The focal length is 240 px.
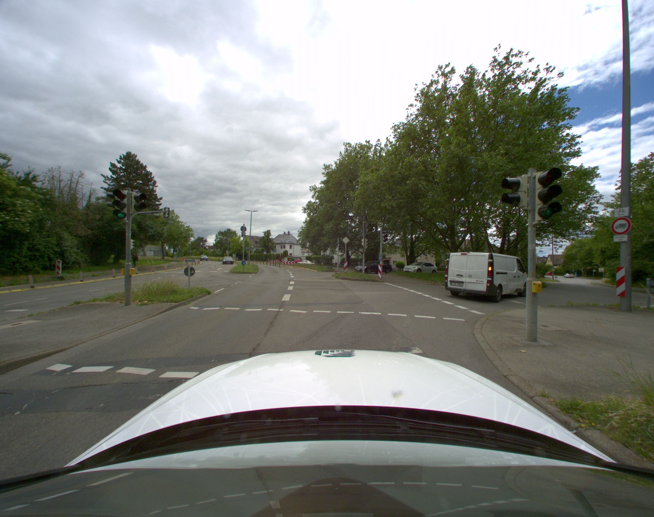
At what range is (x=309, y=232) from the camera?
42433 millimetres

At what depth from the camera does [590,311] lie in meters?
7.59

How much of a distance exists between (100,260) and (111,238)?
8.84 feet

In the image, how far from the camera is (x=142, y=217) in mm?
29652

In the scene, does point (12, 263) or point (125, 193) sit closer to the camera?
point (125, 193)

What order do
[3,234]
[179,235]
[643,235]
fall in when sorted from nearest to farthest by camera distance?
[3,234], [643,235], [179,235]

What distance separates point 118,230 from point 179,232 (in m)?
41.4

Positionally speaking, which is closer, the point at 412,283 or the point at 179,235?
the point at 412,283

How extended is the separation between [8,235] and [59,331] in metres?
16.2

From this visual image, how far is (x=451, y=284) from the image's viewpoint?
33.3 ft

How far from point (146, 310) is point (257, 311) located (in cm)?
316

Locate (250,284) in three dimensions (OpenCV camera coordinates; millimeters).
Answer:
(-4798, 1590, 14505)

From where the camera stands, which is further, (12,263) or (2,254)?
(12,263)

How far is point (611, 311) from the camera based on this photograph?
25.1ft

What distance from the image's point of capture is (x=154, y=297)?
805 cm

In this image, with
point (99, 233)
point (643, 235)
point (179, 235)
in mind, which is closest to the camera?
point (643, 235)

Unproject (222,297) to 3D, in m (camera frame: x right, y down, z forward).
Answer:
(-4.36, 1.59, 9.74)

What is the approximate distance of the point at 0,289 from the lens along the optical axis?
13083 millimetres

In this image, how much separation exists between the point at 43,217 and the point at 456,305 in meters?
26.2

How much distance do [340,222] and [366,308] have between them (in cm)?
2736

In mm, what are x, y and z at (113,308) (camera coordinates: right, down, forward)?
(-6223, 1457, 6972)

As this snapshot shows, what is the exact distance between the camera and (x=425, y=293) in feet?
35.6

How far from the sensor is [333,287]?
12.6 m
